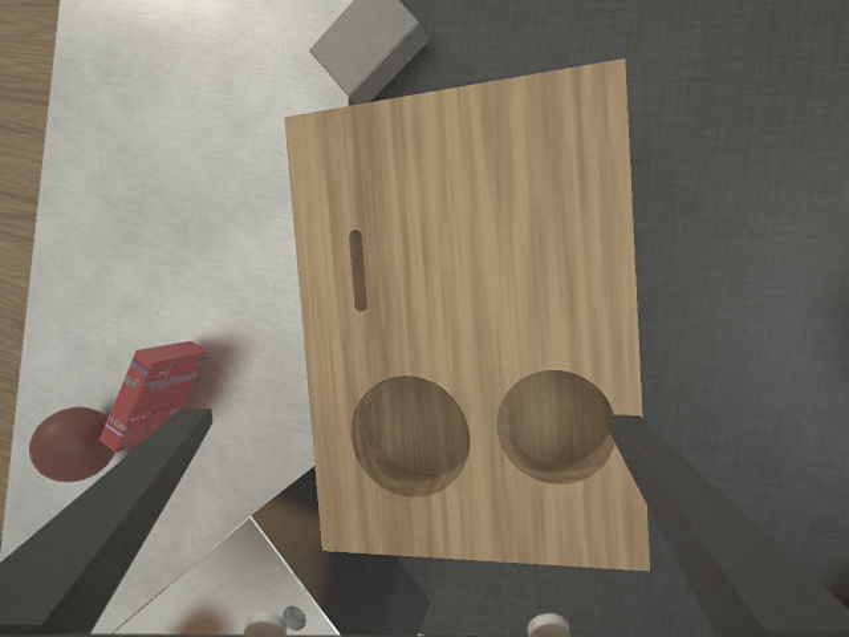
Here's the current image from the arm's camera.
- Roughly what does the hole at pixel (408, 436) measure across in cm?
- approximately 4.4 cm
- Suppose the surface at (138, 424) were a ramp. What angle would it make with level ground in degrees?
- approximately 90°
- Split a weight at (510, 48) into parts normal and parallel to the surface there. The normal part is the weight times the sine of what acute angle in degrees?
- approximately 90°
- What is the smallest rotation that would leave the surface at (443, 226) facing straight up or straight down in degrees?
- approximately 0°
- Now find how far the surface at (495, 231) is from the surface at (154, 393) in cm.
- approximately 18.7 cm
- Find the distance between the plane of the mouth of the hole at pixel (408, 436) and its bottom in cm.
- approximately 2.2 cm
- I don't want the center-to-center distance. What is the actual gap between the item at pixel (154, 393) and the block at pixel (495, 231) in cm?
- approximately 9.0 cm
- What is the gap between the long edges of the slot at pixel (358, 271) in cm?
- approximately 0.5 cm
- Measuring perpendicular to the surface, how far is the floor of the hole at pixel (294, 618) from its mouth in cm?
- approximately 0.5 cm
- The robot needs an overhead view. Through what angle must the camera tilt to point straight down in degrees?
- approximately 15°
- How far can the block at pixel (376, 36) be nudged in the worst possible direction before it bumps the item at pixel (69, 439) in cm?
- approximately 21.3 cm
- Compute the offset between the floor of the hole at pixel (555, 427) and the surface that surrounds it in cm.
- approximately 2.0 cm
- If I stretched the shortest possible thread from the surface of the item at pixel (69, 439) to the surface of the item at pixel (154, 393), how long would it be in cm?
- approximately 1.8 cm
